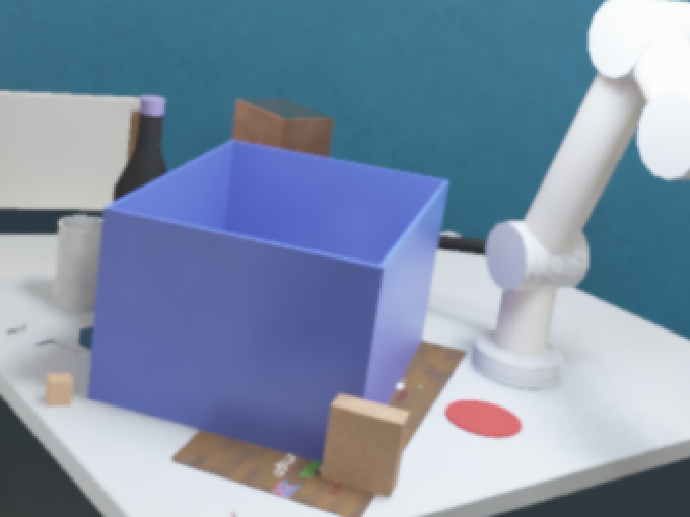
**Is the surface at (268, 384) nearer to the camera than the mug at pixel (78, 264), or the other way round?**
The surface at (268, 384)

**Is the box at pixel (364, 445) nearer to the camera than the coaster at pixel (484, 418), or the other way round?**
The box

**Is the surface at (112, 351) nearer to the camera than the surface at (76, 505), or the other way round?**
The surface at (112, 351)

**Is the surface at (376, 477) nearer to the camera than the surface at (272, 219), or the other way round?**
The surface at (376, 477)

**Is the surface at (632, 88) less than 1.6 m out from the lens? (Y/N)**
Y

